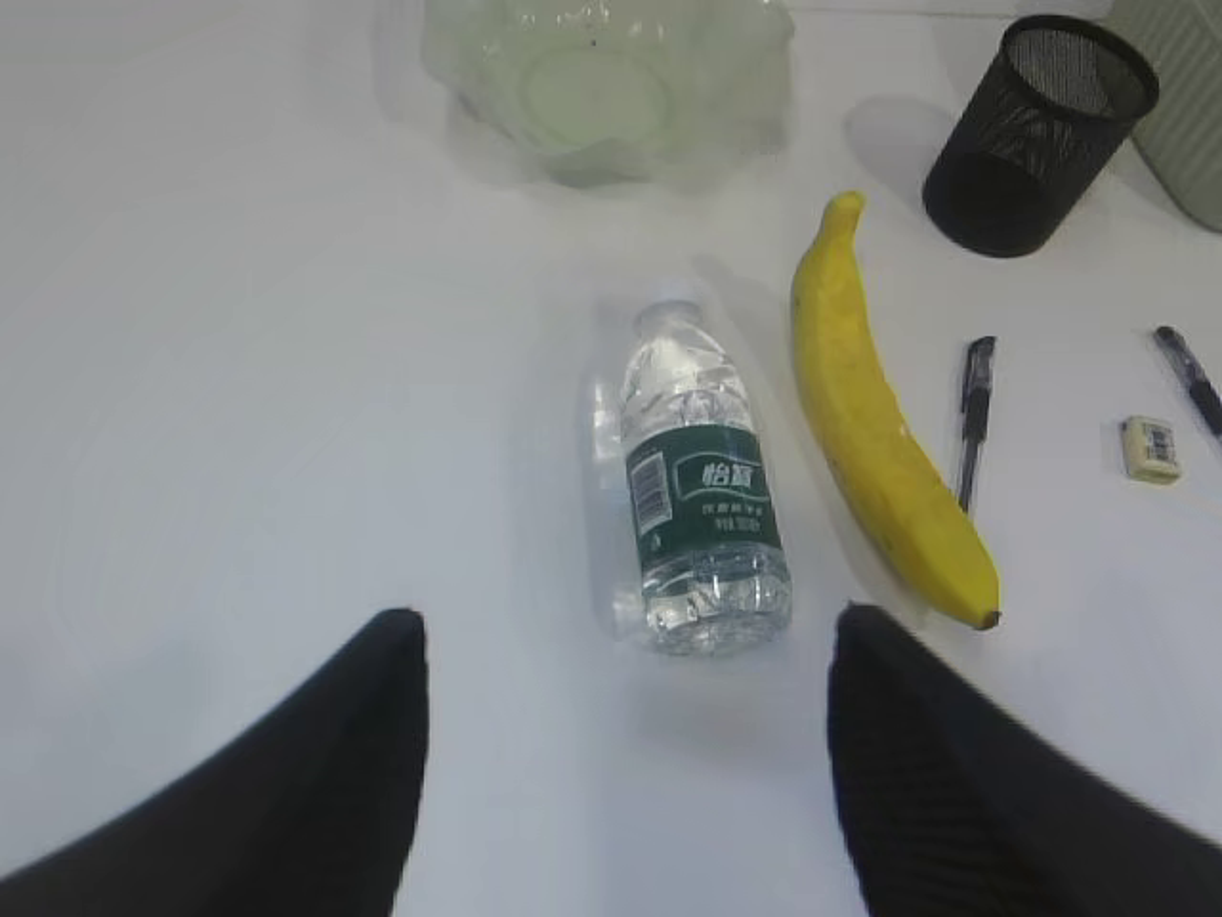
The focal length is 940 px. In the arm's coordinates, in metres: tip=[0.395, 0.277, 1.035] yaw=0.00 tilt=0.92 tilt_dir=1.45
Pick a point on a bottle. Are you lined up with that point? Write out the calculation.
Bottle: pixel (715, 574)
Going straight down, the gripper lands at: (503, 885)
Error right in the image ≈ 0.070 m
Error up in the image ≈ 0.102 m
Image right, in the arm's axes = (cos(yaw), sin(yaw)) = (cos(0.00), sin(0.00)) = (1.000, 0.000)
Image up, in the arm's axes = (-sin(yaw), cos(yaw)) = (0.000, 1.000)
Move = error right × image right + error up × image up = 0.070 × (1.000, 0.000) + 0.102 × (0.000, 1.000) = (0.070, 0.102) m
New position = tip + move = (0.395, 0.277) + (0.070, 0.102) = (0.465, 0.379) m
Distance to move = √(0.070² + 0.102²) = 0.124 m
Lined up (within 0.02 m)? 0.124 ≥ 0.02, so no
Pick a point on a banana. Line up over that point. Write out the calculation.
Banana: pixel (898, 495)
Going straight down, the gripper lands at: (503, 885)
Error right in the image ≈ 0.159 m
Error up in the image ≈ 0.152 m
Image right, in the arm's axes = (cos(yaw), sin(yaw)) = (cos(0.00), sin(0.00)) = (1.000, 0.000)
Image up, in the arm's axes = (-sin(yaw), cos(yaw)) = (0.000, 1.000)
Move = error right × image right + error up × image up = 0.159 × (1.000, 0.000) + 0.152 × (0.000, 1.000) = (0.159, 0.152) m
New position = tip + move = (0.395, 0.277) + (0.159, 0.152) = (0.554, 0.429) m
Distance to move = √(0.159² + 0.152²) = 0.220 m
Lined up before moving (within 0.02 m)? 0.220 ≥ 0.02, so no
